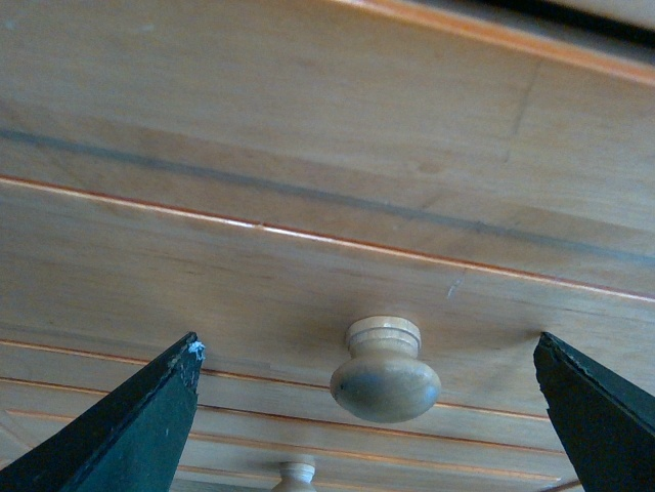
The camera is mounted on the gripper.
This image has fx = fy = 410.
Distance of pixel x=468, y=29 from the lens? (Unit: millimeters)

51mm.

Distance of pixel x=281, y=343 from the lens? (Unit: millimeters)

111mm.

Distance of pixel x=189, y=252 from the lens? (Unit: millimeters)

84mm.

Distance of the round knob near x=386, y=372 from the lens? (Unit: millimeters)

86mm.

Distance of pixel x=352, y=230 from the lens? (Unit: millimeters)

77mm.

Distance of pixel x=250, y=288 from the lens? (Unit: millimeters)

93mm.

